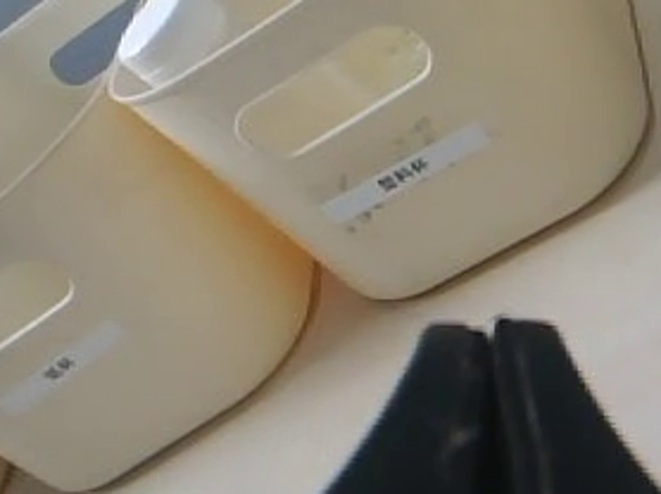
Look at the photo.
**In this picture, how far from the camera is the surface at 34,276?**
Around 52.7 centimetres.

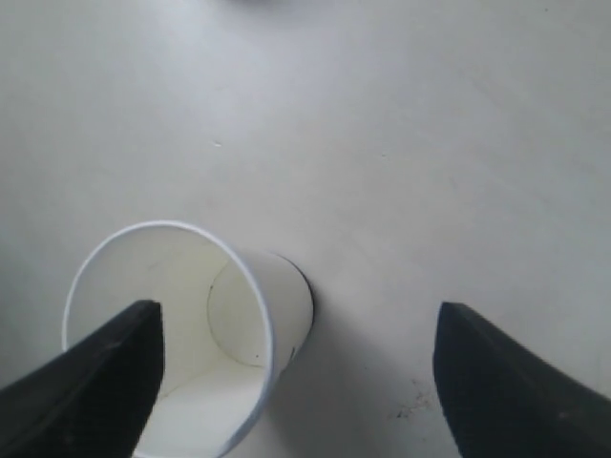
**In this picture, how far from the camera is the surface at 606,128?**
Around 19.3 centimetres.

